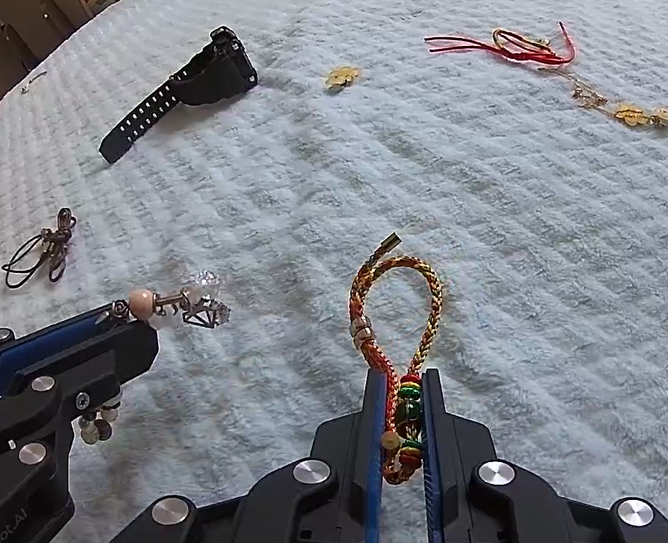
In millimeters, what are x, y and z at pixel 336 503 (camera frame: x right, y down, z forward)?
(-1, 42, 74)

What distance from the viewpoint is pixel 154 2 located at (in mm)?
596

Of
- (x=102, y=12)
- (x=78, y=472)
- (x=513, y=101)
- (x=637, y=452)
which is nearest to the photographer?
(x=637, y=452)

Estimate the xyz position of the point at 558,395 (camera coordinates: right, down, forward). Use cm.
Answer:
(7.6, 4.3, 13.5)

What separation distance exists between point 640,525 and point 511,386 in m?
0.088

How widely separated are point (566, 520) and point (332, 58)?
0.328m

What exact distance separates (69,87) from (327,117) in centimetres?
40.8

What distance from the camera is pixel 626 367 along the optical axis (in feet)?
0.441

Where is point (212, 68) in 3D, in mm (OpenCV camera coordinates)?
(-91, -144, 292)

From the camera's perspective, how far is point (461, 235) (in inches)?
7.31

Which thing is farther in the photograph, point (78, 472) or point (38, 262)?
point (38, 262)

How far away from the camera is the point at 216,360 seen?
0.177 meters

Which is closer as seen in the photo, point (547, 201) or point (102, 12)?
point (547, 201)

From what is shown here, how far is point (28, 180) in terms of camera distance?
1.105ft

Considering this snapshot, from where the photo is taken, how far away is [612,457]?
0.385ft

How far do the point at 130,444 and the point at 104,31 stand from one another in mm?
681

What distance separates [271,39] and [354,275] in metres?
0.286

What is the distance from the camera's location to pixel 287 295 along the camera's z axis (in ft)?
0.612

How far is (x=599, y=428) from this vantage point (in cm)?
12.4

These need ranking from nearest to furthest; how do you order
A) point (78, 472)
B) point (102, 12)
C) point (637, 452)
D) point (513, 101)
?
point (637, 452)
point (78, 472)
point (513, 101)
point (102, 12)

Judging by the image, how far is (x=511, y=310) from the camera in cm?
15.9

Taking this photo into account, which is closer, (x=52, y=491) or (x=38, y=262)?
(x=52, y=491)

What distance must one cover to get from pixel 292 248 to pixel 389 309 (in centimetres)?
5.6
